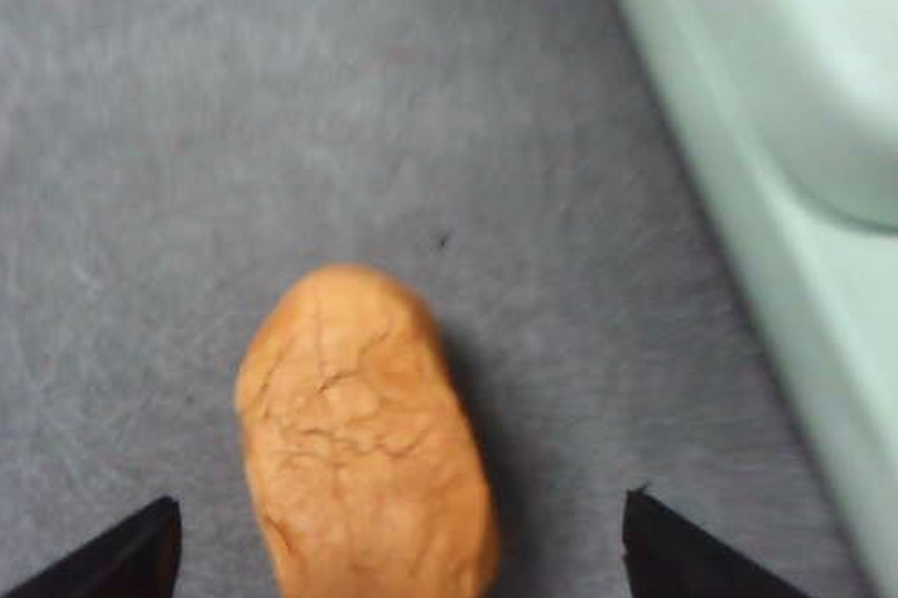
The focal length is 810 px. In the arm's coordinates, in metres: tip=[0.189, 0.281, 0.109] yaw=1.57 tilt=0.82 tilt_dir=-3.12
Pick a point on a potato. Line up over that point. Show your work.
Potato: pixel (365, 470)
Where the gripper would land: (407, 563)
Error right in the image ≈ -0.009 m
Error up in the image ≈ 0.018 m
Image right, in the arm's axes = (cos(yaw), sin(yaw)) = (cos(1.57), sin(1.57)) = (0.001, 1.000)
Image up, in the arm's axes = (-sin(yaw), cos(yaw)) = (-1.000, 0.001)
Move = error right × image right + error up × image up = -0.009 × (0.001, 1.000) + 0.018 × (-1.000, 0.001) = (-0.018, -0.009) m
Goal = tip + move = (0.189, 0.281) + (-0.018, -0.009) = (0.171, 0.272) m
Length of the move = √((-0.018)² + (-0.009)²) = 0.02012 m
Lined up before moving (within 0.02 m)? 0.02012 ≥ 0.02, so no
